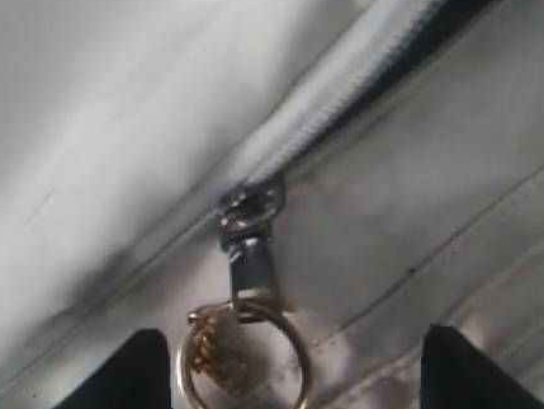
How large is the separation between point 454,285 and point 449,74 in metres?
0.044

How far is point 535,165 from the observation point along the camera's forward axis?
0.128m

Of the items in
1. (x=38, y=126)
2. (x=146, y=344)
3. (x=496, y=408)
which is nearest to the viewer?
(x=496, y=408)

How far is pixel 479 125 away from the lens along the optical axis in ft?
0.426

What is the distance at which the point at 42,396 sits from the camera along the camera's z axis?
0.139 m

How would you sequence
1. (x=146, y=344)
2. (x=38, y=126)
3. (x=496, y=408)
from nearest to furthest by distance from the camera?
(x=496, y=408)
(x=146, y=344)
(x=38, y=126)

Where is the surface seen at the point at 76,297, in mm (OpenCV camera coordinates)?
(-42, 20, 137)

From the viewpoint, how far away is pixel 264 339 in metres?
0.132

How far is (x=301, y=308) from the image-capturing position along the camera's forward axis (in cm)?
13.2

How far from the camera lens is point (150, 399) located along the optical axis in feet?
0.379

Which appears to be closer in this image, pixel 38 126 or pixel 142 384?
pixel 142 384

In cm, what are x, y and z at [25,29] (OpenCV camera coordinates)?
(-5.8, -4.1, 15.1)

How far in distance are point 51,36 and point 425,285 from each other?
4.08 inches

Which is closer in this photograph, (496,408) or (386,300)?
(496,408)

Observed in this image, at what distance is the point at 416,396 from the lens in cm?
12.6

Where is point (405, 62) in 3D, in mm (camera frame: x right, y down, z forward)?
(28, -30, 132)

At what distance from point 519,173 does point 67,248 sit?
97 mm

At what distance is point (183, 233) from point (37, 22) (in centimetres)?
6.3

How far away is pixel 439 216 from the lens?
130 millimetres

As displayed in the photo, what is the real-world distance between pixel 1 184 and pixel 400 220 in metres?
0.093

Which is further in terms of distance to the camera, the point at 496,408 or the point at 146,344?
the point at 146,344

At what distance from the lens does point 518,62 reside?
5.11 inches
